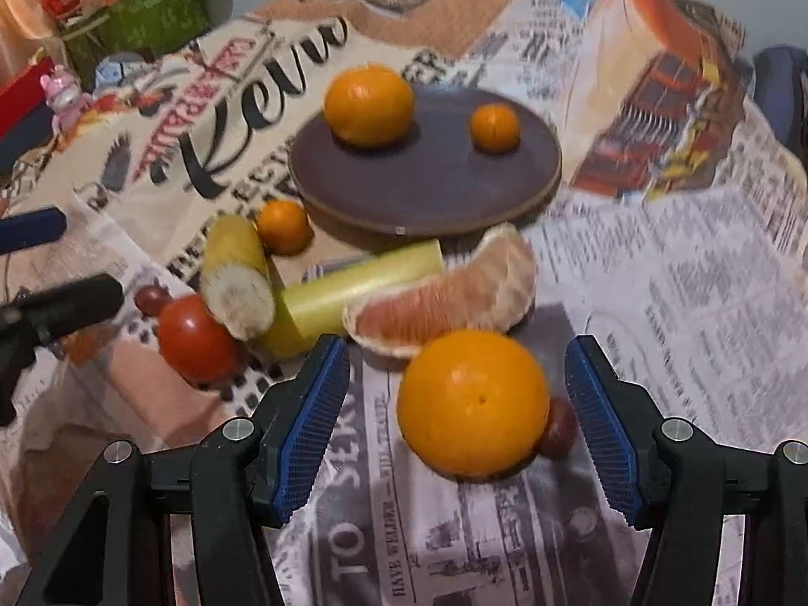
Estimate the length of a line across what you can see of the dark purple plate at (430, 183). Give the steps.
Actual span ≈ 18.8 cm
Edge pixels: (290, 155), (560, 166)
Span in pixels = √((560 − 290)² + (166 − 155)²) = 270 px
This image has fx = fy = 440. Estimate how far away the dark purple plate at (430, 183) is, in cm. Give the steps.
Distance from the camera = focal length × actual span / span in pixels = 440 × 18.8 / 270 = 30.6 cm
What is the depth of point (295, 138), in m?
0.302
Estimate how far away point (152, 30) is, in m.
1.097
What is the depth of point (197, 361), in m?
0.181
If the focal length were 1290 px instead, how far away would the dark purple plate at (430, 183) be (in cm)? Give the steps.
Distance from the camera = focal length × actual span / span in pixels = 1290 × 18.8 / 270 = 89.8 cm
